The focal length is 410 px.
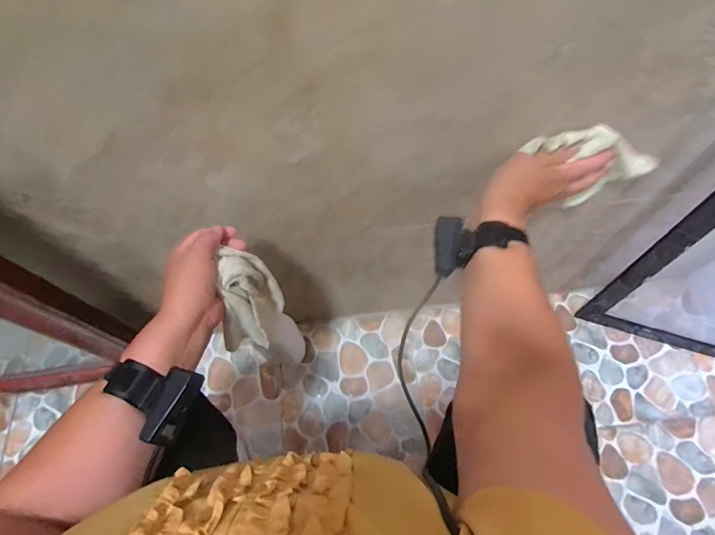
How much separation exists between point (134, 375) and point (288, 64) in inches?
12.97

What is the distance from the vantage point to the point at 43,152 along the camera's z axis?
0.439 meters

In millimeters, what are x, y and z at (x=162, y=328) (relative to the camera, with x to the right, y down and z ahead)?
(-205, 64, 428)

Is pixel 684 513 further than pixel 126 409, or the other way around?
pixel 684 513

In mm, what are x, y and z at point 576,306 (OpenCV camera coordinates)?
(517, 93, 965)

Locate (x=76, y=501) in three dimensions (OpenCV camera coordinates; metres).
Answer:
(-0.245, 0.204, 0.357)

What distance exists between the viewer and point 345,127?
0.447 metres

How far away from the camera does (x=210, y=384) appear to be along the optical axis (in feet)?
3.077

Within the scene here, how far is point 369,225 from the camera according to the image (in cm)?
64.3

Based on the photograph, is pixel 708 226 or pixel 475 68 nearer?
pixel 475 68

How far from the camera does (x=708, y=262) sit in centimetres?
92.9

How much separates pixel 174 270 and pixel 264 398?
551mm

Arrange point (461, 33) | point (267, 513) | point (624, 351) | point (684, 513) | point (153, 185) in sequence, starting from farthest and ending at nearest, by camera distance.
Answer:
point (624, 351)
point (684, 513)
point (153, 185)
point (461, 33)
point (267, 513)

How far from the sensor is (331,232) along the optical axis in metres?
0.651

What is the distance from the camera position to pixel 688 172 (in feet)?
1.995

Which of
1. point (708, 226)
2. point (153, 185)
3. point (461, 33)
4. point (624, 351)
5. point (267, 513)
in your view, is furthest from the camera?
point (624, 351)

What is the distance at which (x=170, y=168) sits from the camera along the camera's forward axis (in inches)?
19.04

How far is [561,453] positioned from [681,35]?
40.4 cm

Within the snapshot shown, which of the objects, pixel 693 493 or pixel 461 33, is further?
pixel 693 493

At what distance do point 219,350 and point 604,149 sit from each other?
2.846 ft

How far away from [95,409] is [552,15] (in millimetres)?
549

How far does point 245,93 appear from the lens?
398mm

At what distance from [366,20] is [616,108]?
31.1 centimetres
